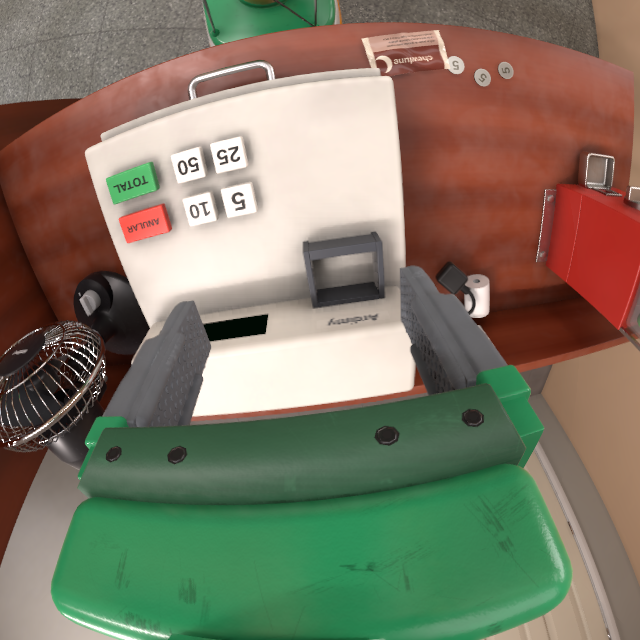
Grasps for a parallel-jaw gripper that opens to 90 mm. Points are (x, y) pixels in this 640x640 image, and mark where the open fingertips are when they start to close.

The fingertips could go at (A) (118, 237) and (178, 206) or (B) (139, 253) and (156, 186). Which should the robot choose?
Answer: A

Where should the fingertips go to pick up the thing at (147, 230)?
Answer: [[119, 229], [177, 214]]

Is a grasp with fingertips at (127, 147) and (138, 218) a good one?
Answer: No

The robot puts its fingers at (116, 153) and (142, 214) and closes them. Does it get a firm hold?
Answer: No

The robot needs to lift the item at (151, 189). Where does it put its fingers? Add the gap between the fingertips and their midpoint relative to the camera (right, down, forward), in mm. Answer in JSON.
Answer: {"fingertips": [[128, 162], [140, 202]], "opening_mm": 44, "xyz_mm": [-187, -139, 277]}

